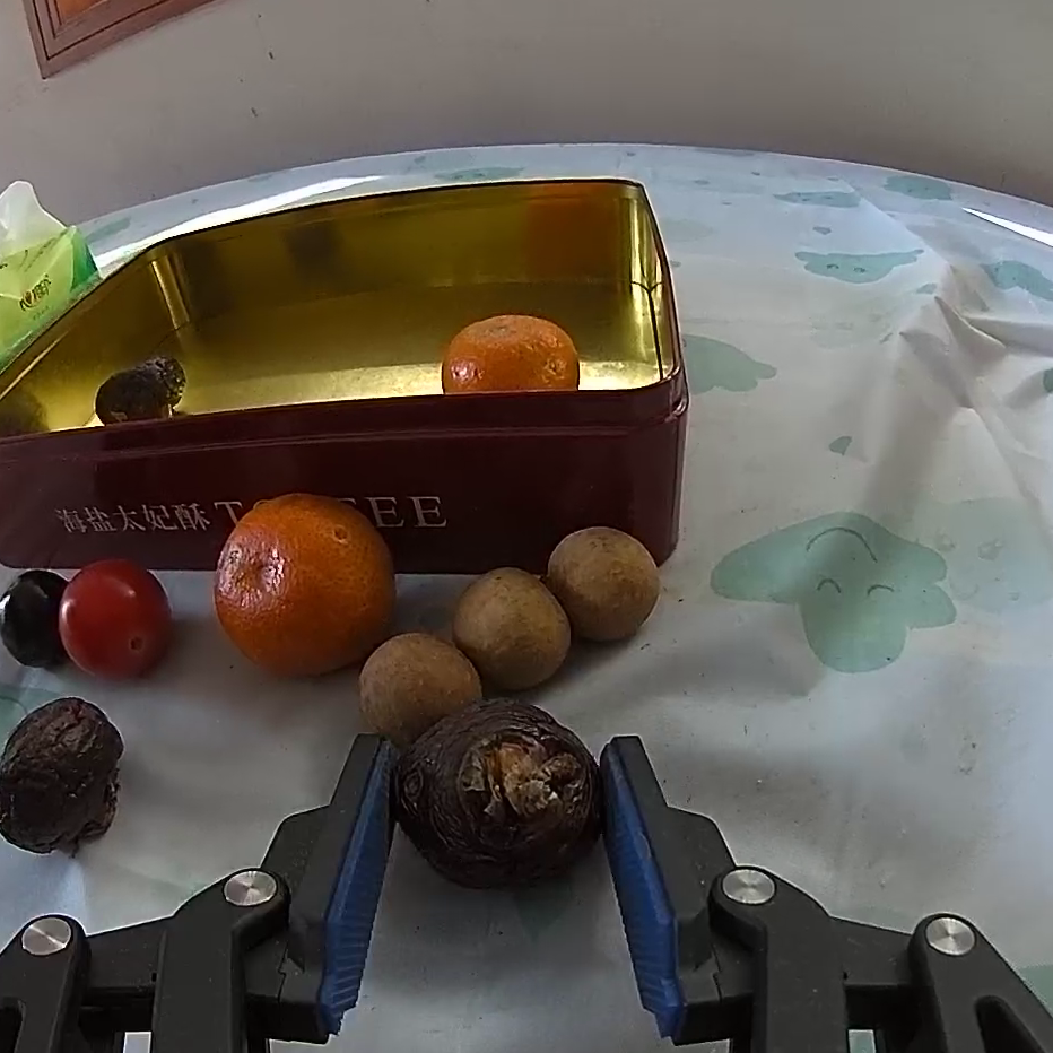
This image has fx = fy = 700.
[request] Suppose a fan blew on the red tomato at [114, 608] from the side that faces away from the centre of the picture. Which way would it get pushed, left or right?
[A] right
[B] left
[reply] A
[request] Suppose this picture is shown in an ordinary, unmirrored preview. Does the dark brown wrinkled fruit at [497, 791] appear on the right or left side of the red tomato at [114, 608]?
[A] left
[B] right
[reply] B
